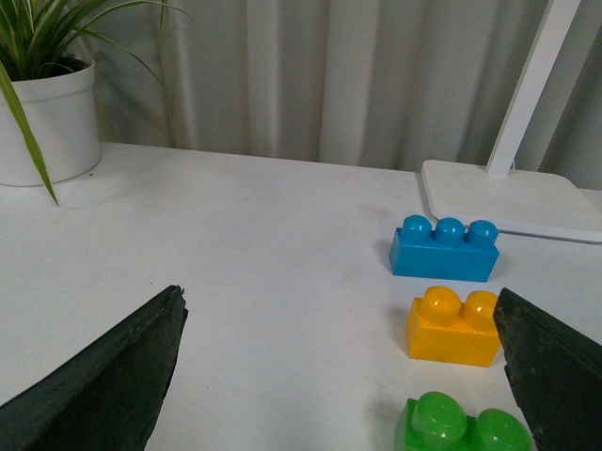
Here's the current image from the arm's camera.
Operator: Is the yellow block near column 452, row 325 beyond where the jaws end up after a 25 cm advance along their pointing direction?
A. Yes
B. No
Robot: B.
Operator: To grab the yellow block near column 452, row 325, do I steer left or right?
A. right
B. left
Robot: A.
